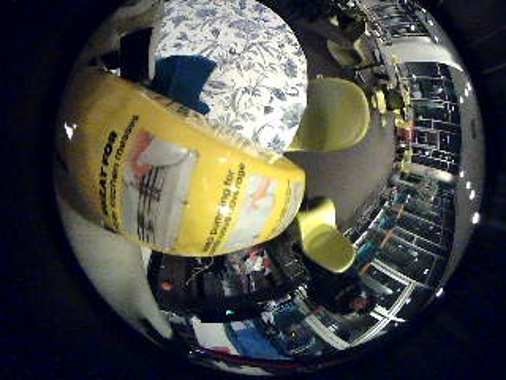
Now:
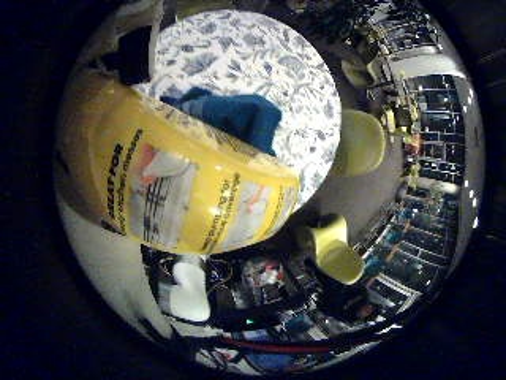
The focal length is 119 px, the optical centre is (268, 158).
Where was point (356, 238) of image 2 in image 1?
[348, 222]
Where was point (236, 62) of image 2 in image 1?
[183, 33]
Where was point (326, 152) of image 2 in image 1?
[288, 115]
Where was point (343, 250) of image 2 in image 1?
[332, 236]
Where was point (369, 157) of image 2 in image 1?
[350, 130]
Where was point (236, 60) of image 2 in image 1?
[183, 32]
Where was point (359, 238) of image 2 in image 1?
[351, 222]
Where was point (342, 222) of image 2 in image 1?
[329, 205]
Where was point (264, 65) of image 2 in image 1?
[212, 30]
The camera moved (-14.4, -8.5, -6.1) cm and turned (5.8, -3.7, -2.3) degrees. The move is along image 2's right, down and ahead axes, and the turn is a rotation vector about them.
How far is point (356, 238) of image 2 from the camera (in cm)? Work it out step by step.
In image 1: (348, 222)
Lens distortion: too large to triangulate
Depth by eye ≈ 225.6 cm
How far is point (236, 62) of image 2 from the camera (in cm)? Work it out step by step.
In image 1: (183, 33)
Lens distortion: too large to triangulate
Depth by eye ≈ 32.4 cm
